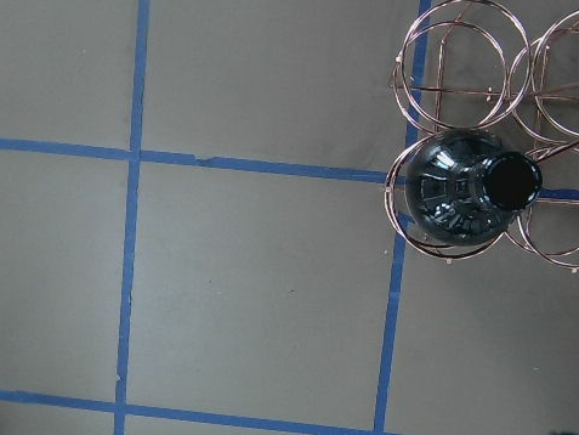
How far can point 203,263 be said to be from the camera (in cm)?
51.6

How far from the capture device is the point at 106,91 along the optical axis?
514 mm

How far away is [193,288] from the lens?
0.519 meters

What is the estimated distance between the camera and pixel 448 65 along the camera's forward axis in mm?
475

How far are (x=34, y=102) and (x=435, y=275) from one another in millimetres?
389

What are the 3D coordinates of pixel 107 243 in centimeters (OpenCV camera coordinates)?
(-16.5, 2.4, 52.6)

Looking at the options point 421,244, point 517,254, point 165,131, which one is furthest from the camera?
point 165,131

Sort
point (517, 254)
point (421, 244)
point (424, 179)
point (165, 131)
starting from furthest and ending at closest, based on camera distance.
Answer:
point (165, 131), point (517, 254), point (421, 244), point (424, 179)

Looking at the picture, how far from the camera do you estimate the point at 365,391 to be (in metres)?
0.507

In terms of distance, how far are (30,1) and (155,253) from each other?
0.245 metres

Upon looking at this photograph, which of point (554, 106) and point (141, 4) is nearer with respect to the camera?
point (554, 106)

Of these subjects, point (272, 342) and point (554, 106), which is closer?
point (554, 106)

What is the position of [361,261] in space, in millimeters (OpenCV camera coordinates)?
(64, 40, 498)

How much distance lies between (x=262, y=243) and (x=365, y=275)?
97 mm

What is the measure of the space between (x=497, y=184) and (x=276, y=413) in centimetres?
36.1

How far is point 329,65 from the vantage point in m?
0.487

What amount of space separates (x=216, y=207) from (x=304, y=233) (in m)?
0.082

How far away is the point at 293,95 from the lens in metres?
0.494

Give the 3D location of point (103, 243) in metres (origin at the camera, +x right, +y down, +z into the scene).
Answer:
(-0.169, 0.024, 0.526)

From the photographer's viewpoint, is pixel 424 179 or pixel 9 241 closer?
pixel 424 179

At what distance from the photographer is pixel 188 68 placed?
0.503 metres

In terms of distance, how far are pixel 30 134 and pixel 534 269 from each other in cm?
46.6

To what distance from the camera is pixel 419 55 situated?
1.568ft
